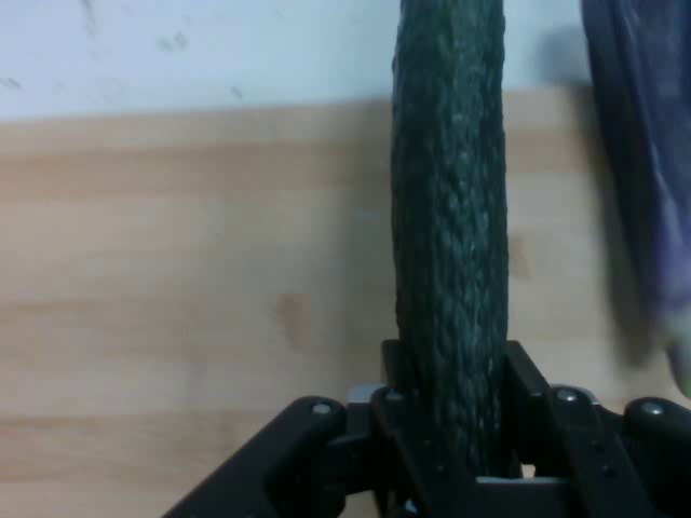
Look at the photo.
The point at (556,276) is how far from the camera?
Answer:
0.259 meters
What depth would a depth sensor at the camera report for the cucumber near (452,215)? If something is missing from the image, reply 'n/a'.
Answer:
0.156 meters
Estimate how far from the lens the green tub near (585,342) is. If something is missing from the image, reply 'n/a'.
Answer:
n/a
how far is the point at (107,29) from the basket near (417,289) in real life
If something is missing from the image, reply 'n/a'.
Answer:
n/a
I'm wondering how far the point at (225,380) is from the point at (436,325).
Answer:
0.129 meters
